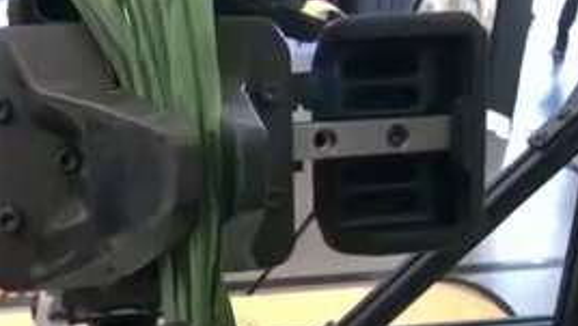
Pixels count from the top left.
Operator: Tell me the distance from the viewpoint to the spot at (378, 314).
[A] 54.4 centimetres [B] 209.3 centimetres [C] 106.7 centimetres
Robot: A
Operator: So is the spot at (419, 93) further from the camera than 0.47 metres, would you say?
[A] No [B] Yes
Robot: A
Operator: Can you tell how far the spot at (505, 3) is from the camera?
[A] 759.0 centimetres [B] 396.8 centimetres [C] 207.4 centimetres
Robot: B
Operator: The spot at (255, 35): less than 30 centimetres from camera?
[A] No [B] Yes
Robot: B
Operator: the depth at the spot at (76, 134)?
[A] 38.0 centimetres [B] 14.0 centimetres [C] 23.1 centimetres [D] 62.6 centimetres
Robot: B
